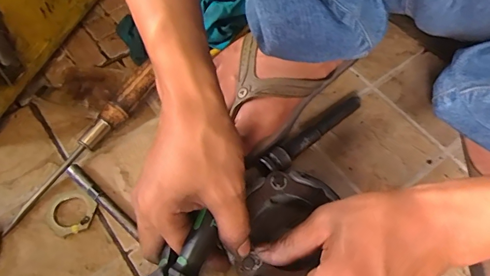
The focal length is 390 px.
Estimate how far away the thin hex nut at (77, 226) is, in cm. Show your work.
Opposite edges: (82, 191), (59, 236)
Physical size ≈ 4.4 cm
Size in pixels = √((82 - 59)² + (236 - 191)²) = 51 px
Depth = focal length · physical size / size in pixels = 390 · 4.4 / 51 = 33.6 cm
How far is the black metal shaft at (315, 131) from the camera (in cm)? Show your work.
Opposite edges: (262, 173), (359, 97)
Physical size ≈ 12.0 cm
Size in pixels = √((359 - 262)² + (173 - 97)²) = 123 px
Depth = focal length · physical size / size in pixels = 390 · 12.0 / 123 = 38.0 cm
